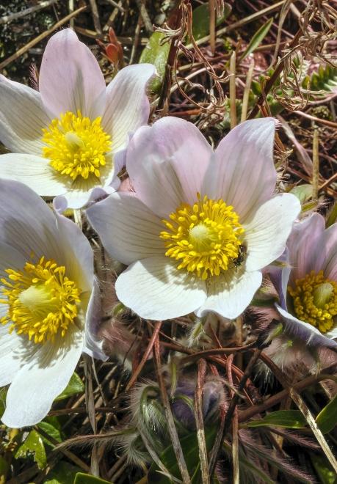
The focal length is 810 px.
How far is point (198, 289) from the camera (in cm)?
18.6
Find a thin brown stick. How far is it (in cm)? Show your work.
Location: (144, 356)
Endpoints: (127, 391), (161, 322)
Span in pixels = √((161 - 127)² + (391 - 322)²) = 77 px
Physical span ≈ 1.9 cm
Depth = focal length · physical span / span in pixels = 810 · 1.9 / 77 = 20.0 cm
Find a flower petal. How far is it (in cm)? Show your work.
Location: (244, 167)
Endpoints: (235, 210), (259, 119)
Span in pixels = √((259 - 235)² + (210 - 119)²) = 94 px
Physical span ≈ 2.2 cm
Depth = focal length · physical span / span in pixels = 810 · 2.2 / 94 = 19.0 cm
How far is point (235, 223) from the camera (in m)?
0.190
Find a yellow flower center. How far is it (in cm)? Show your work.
Location: (203, 237)
Endpoints: (163, 223), (240, 248)
Span in pixels = √((240 - 163)² + (248 - 223)²) = 81 px
Physical span ≈ 1.9 cm
Depth = focal length · physical span / span in pixels = 810 · 1.9 / 81 = 19.0 cm
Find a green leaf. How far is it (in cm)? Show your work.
Location: (188, 455)
Endpoints: (149, 482), (216, 429)
Span in pixels = √((216 - 149)² + (482 - 429)²) = 85 px
Physical span ≈ 2.0 cm
Depth = focal length · physical span / span in pixels = 810 · 2.0 / 85 = 19.1 cm
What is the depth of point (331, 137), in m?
0.238
